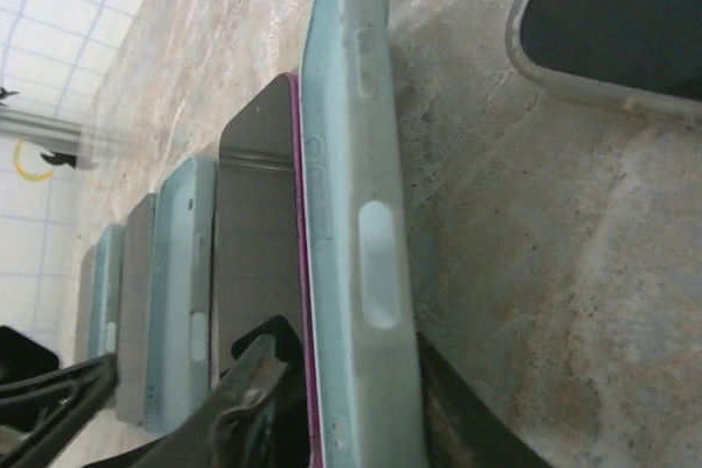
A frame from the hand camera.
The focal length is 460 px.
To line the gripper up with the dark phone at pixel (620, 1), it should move 0.050 meters to the right and 0.067 meters up.
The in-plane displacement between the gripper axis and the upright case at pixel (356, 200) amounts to 0.002 meters to the right and 0.038 meters up.
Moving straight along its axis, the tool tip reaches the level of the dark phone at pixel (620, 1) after 0.019 meters.
